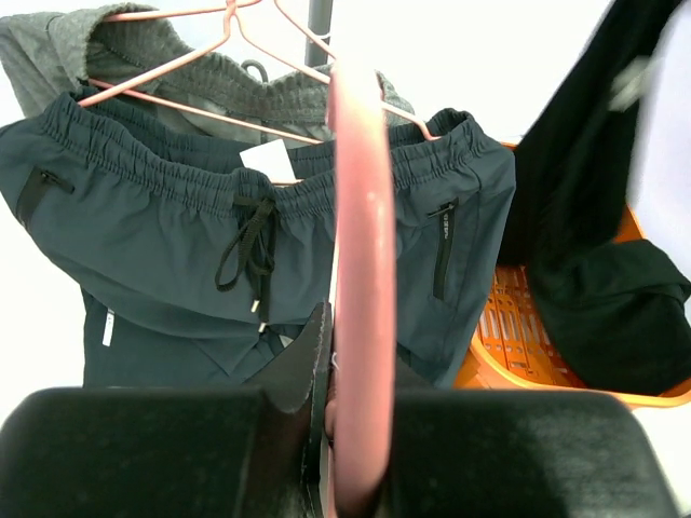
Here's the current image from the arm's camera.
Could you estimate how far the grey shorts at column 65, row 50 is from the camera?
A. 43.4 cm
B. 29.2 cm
B. 29.2 cm
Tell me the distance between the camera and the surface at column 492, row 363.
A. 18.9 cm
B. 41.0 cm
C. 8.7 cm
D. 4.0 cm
B. 41.0 cm
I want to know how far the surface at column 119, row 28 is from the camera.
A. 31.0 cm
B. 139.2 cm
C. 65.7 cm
A. 31.0 cm
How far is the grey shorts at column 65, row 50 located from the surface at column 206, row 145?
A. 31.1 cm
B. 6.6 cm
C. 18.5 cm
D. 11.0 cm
D. 11.0 cm
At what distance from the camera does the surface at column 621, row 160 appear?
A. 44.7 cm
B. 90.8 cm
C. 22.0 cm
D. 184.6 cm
A. 44.7 cm
